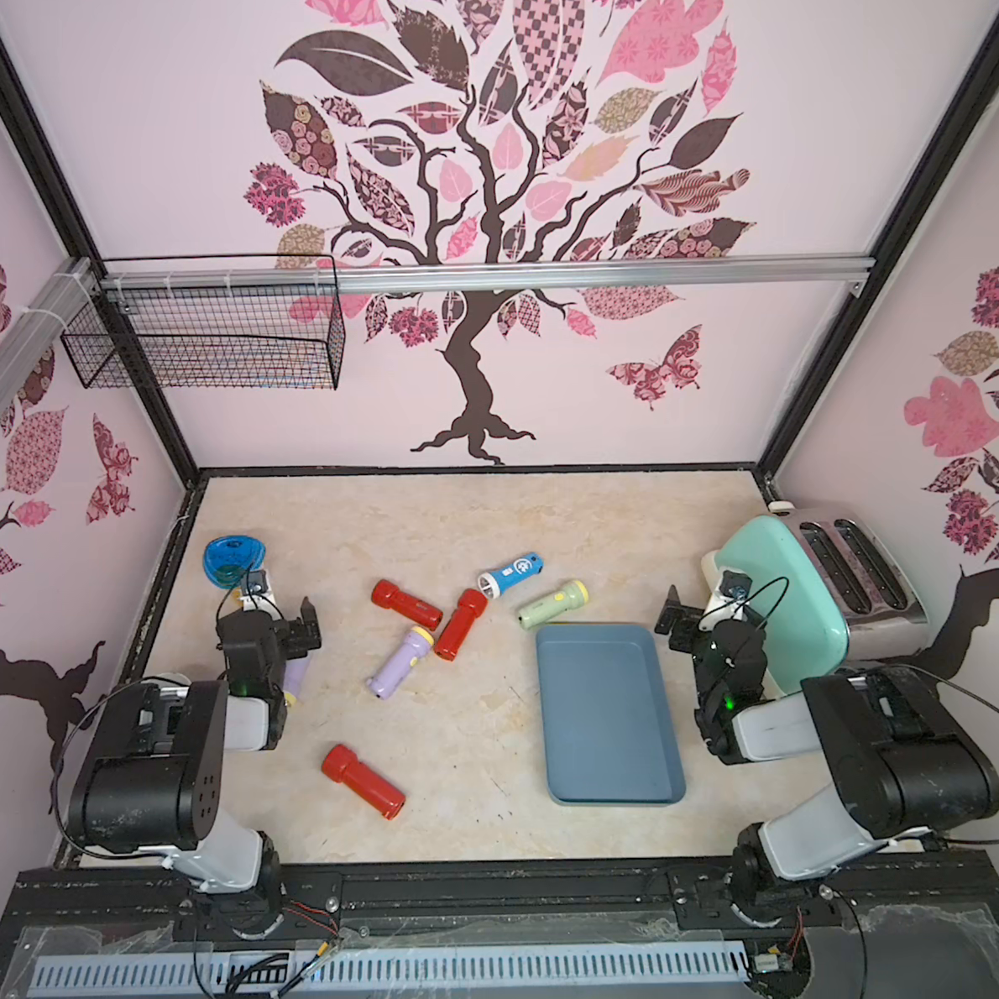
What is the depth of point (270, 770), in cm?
85.5
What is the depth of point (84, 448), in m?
0.870
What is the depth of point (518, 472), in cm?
123.7
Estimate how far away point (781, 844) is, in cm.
63.1
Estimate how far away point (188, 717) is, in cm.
49.6
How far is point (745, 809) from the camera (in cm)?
83.0
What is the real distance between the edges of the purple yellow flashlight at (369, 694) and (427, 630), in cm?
12.9
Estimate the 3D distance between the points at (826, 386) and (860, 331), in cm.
11.4
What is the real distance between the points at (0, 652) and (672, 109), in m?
1.106
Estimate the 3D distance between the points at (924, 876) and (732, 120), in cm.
101.6
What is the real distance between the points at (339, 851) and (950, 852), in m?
0.817
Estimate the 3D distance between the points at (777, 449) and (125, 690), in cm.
119.9
